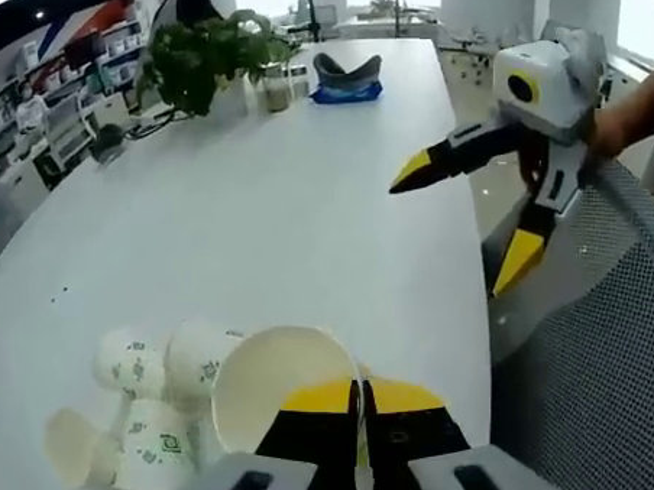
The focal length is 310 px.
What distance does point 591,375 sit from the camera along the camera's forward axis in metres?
0.157

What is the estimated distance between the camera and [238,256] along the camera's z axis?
37.3 centimetres

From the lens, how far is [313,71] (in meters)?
0.876

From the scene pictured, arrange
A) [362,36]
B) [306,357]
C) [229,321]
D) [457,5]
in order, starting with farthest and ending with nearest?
[457,5] → [362,36] → [229,321] → [306,357]

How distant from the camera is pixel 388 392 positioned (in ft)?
0.329

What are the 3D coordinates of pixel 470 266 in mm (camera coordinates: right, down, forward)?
(156, 25, 308)

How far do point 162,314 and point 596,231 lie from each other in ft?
1.505

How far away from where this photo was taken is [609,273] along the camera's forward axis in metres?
0.172

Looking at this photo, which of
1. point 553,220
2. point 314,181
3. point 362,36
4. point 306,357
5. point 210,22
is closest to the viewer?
point 306,357

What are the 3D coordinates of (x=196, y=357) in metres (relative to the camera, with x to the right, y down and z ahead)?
(-0.101, 0.085, 0.208)

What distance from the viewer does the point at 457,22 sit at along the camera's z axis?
3615 mm

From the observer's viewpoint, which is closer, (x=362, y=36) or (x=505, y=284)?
(x=505, y=284)

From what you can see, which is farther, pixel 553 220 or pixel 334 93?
pixel 334 93

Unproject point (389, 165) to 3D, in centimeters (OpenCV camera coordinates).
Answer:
(9.8, -12.6, 46.8)

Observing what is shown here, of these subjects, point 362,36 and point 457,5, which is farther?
point 457,5

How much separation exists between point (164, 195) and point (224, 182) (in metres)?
0.130

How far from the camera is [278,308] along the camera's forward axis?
311 millimetres

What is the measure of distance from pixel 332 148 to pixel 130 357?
45.7 cm

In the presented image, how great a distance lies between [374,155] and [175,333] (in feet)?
1.339

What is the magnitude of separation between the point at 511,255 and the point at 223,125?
2.417ft

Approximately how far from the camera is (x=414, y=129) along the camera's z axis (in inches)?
21.59

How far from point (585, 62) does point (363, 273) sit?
286mm

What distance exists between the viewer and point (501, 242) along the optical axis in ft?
1.009
